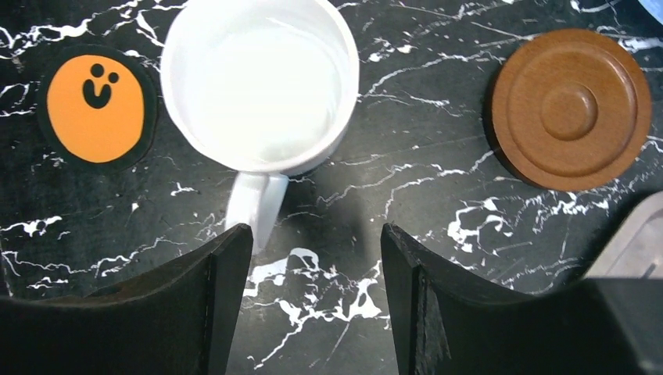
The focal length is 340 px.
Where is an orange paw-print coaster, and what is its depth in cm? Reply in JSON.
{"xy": [98, 93], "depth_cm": 23.2}
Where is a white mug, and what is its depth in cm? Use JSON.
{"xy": [228, 44], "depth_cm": 16.0}
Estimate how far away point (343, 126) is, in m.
0.147
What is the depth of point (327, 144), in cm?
14.7
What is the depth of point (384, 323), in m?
0.235
